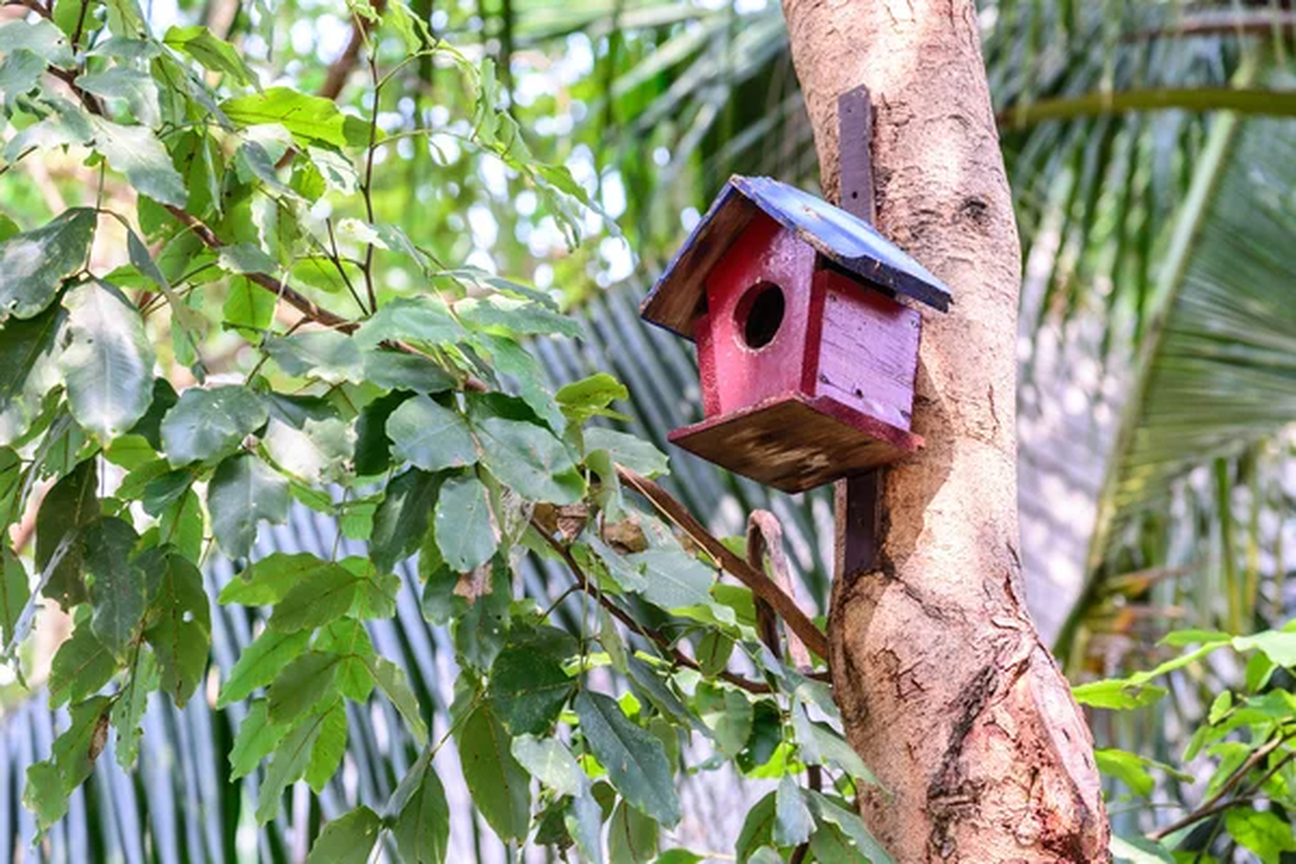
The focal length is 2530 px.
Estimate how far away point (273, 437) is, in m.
1.510
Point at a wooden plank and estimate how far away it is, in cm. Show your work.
Location: (865, 484)
Edges: (856, 87), (856, 575)
Size in the image = 575 - 87 = 488 px
Real size: about 34.3 cm
Distance from the camera = focal length * real size / size in the image = 2530 * 34.3 / 488 = 177.8 cm
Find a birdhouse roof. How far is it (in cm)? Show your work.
Location: (806, 225)
Edges: (677, 253), (938, 279)
Size in the image = sqrt((938 - 677)^2 + (279 - 253)^2) = 262 px
Real size: about 19.0 cm
Distance from the camera = focal length * real size / size in the image = 2530 * 19.0 / 262 = 183.5 cm
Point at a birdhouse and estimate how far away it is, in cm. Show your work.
Location: (795, 335)
Edges: (746, 178), (841, 476)
Size in the image = sqrt((841 - 746)^2 + (476 - 178)^2) = 313 px
Real size: about 22.3 cm
Distance from the camera = focal length * real size / size in the image = 2530 * 22.3 / 313 = 180.3 cm
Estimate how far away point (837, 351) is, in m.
1.792
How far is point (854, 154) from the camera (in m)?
1.845
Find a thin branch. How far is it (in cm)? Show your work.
Location: (629, 478)
Edges: (52, 70), (824, 640)
Size in the image = sqrt((824 - 52)^2 + (640 - 70)^2) = 960 px
Real size: about 67.0 cm
Distance from the camera = focal length * real size / size in the image = 2530 * 67.0 / 960 = 176.6 cm
